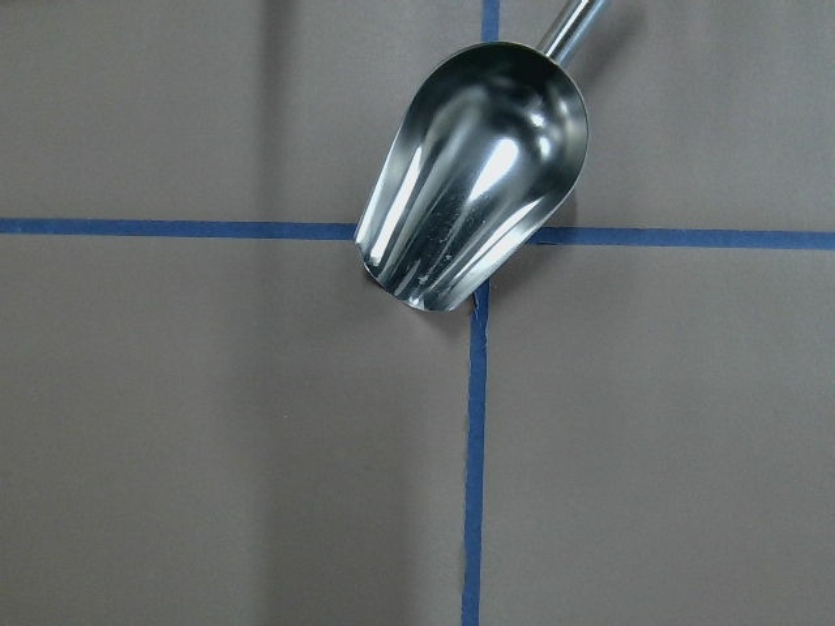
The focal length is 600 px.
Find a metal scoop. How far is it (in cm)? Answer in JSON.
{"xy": [485, 157], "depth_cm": 32.9}
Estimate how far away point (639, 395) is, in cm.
34.1
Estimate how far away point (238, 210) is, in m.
0.36
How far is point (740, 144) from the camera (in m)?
0.34
